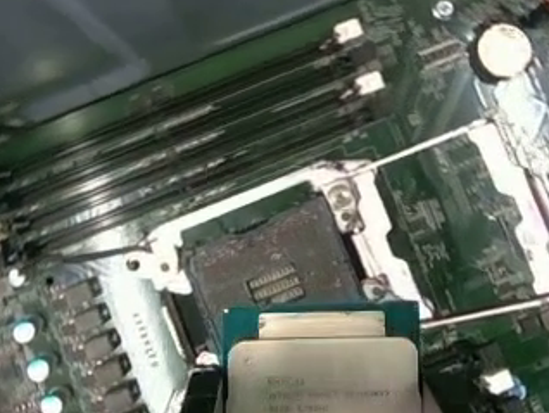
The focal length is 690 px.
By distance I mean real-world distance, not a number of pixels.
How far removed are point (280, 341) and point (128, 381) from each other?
4.90 inches

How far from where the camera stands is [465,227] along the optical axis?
0.260m

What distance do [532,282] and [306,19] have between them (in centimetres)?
13.1

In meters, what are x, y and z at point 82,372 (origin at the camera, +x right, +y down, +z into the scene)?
(-0.072, 0.062, 0.264)

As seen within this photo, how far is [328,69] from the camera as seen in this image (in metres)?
0.255

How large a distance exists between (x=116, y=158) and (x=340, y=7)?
10.3 cm

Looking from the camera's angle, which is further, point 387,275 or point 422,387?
point 387,275

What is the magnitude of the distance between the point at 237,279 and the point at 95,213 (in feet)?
0.194

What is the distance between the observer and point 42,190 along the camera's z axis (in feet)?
0.854

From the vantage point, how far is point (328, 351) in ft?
0.516

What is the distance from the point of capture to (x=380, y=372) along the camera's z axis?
6.17 inches

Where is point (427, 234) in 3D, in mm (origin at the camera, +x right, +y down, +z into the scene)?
(58, 10, 261)

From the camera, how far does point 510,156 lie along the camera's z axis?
25.9 centimetres

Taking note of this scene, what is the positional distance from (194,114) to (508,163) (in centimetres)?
12.1

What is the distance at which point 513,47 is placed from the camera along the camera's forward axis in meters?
0.252

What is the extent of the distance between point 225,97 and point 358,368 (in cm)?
13.3

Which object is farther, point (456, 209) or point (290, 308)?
point (456, 209)

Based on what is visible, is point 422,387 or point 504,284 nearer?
point 422,387

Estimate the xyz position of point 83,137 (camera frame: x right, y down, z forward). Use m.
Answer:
(-0.072, -0.026, 0.260)

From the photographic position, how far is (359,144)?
0.853 ft

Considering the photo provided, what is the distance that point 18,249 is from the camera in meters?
0.252
